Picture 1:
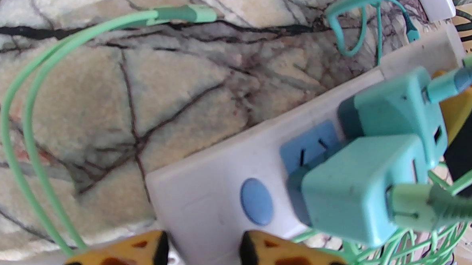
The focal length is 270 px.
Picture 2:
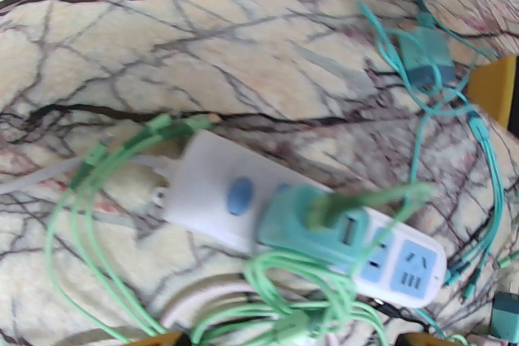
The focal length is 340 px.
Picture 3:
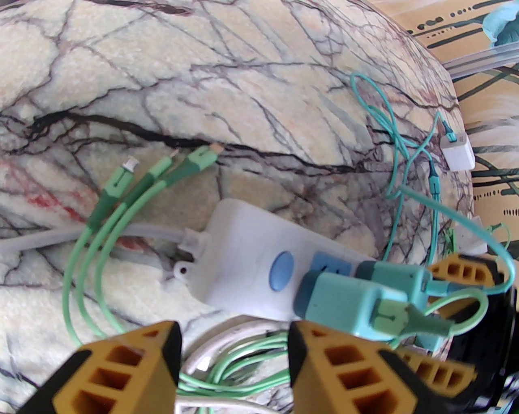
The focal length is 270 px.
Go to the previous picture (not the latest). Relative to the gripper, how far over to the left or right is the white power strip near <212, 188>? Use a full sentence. Centering the tool tip on the white power strip near <212, 188> calls for a sideways translation of 33 mm to the left.
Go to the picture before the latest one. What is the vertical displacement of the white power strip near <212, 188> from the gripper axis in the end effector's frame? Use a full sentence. In gripper coordinates, the vertical delta from the gripper's pointing axis to the white power strip near <212, 188> is 2 mm up.
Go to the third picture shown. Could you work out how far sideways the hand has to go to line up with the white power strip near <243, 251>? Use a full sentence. The horizontal offset in the image from the tool tip to the white power strip near <243, 251> is 9 mm to the right.
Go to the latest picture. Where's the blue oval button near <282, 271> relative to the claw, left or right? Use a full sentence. To bring the tool in line with the blue oval button near <282, 271>, nudge it right.
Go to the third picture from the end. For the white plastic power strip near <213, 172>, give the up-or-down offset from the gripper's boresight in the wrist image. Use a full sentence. For the arm to point straight at the white plastic power strip near <213, 172>, its up/down shift in the gripper's own frame is 18 mm up.
